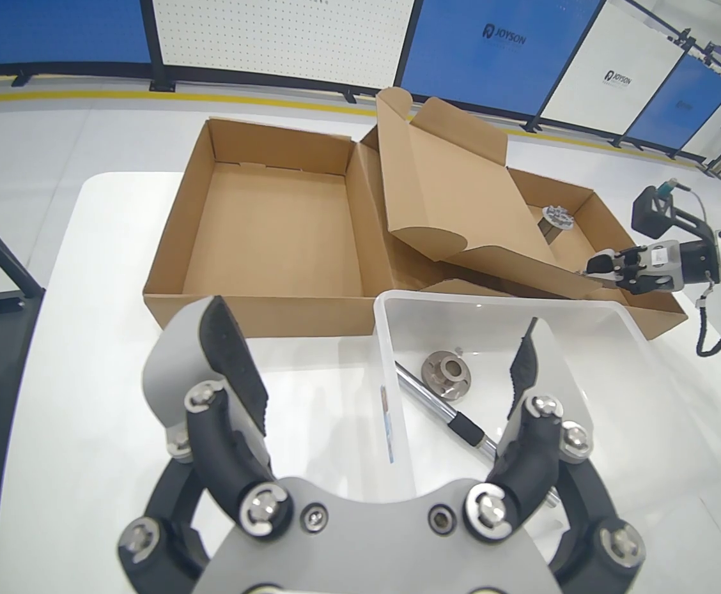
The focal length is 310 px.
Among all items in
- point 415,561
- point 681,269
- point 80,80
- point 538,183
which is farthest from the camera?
point 80,80

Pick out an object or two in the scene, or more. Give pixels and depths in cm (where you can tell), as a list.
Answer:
- clear bin (505,300)
- pegboard panel (279,25): 162.0 cm

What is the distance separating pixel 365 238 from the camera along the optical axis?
1.343 feet

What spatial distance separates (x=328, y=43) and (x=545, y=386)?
7.355 feet

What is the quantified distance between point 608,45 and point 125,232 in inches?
129.19

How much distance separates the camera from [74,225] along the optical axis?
0.370 meters

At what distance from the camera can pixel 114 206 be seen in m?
0.399

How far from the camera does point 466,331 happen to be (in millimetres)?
345

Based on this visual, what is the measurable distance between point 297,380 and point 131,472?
163mm

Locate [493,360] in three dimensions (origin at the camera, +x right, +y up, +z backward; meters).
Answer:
(0.171, -0.082, -0.388)

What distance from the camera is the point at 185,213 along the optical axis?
1.177 ft

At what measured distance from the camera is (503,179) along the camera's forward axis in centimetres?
52.6

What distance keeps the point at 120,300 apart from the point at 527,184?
0.679 m

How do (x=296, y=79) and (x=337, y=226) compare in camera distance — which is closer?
(x=337, y=226)

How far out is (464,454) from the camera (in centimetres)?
31.2

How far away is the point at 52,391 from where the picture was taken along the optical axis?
266 millimetres

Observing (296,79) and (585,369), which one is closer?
(585,369)

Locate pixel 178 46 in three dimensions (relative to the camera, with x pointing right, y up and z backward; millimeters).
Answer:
(-962, 1327, -1554)
